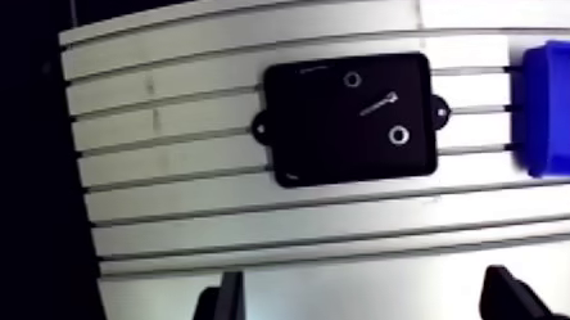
Along the viewing direction, how far away is the table located at (x=188, y=208)? Answer in a sentence. From the viewpoint of this photo, the table located at (x=188, y=208) is 0.639 meters away.
Okay, and how long is the black tray located at (x=315, y=151)? Answer in a sentence. Physically, the black tray located at (x=315, y=151) is about 0.246 meters in length.
is the black tray located at (x=315, y=151) over 0.083 meters wide
Reply YES or NO. YES.
Distance of the washer located at (x=398, y=138) from the lens? Answer in a sentence. The image puts the washer located at (x=398, y=138) at a depth of 0.582 meters.
What's the as-the-crow-flies distance from the black tray located at (x=315, y=151) to the table located at (x=188, y=208)? Answer in a sentence. A straight line from the black tray located at (x=315, y=151) to the table located at (x=188, y=208) would be 0.182 meters long.
